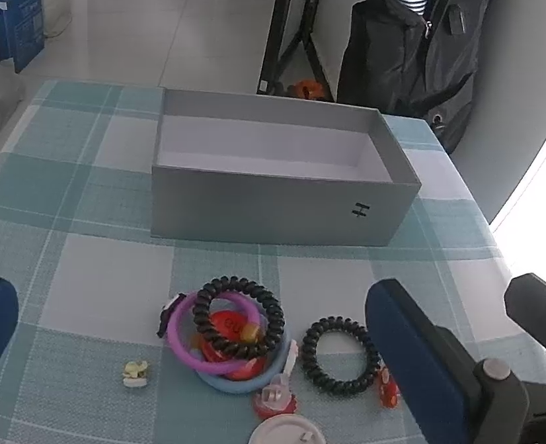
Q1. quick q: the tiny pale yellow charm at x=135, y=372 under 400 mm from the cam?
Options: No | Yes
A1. Yes

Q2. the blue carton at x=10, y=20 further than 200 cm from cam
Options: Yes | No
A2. No

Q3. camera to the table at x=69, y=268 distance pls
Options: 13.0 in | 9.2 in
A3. 9.2 in

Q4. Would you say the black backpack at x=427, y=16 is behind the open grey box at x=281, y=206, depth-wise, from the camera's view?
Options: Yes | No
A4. Yes

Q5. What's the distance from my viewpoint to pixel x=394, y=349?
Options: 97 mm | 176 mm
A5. 97 mm

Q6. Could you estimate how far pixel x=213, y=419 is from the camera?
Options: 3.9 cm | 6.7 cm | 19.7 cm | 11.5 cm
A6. 19.7 cm

